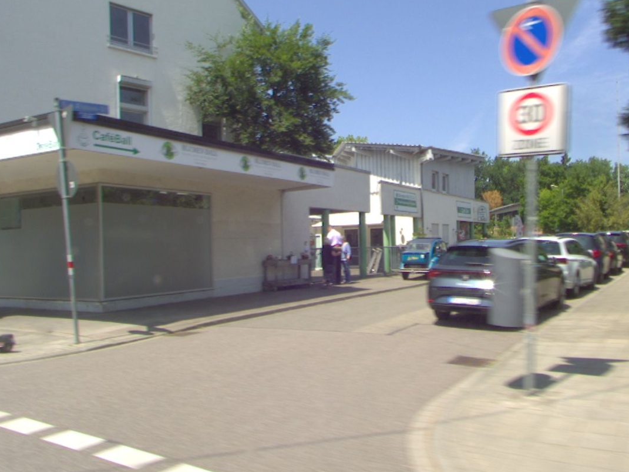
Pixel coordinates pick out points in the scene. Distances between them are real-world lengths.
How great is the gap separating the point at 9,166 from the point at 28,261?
9.16 ft

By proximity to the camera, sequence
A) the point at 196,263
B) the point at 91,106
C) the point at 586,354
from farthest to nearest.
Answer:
the point at 196,263, the point at 91,106, the point at 586,354

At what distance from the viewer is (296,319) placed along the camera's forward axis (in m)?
11.7

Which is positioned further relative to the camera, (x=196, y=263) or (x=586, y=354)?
(x=196, y=263)

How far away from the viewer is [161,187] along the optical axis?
14.2m

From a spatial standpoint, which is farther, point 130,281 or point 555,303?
point 130,281

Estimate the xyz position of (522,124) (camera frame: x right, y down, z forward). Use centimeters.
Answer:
(191, -99, 526)

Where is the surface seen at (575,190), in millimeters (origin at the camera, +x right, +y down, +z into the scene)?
(25700, -4304, 55914)

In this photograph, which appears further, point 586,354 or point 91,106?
point 91,106

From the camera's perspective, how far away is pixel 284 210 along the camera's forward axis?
60.3 ft

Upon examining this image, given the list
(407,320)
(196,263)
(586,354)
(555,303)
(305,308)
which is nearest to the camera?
(586,354)

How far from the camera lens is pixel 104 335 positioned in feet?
32.9

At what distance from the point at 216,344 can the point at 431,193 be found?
2606 cm

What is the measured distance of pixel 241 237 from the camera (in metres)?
16.6

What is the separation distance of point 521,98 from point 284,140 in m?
16.3

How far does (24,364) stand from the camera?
26.1ft

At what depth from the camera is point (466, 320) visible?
34.9 ft

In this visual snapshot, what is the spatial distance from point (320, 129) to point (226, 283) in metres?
7.92

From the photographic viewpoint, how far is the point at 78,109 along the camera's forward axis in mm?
9513

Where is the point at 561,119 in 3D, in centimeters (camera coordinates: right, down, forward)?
(219, -100, 505)

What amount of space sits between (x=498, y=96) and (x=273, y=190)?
1297 centimetres

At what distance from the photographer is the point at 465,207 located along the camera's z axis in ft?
126

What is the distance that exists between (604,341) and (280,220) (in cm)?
1188
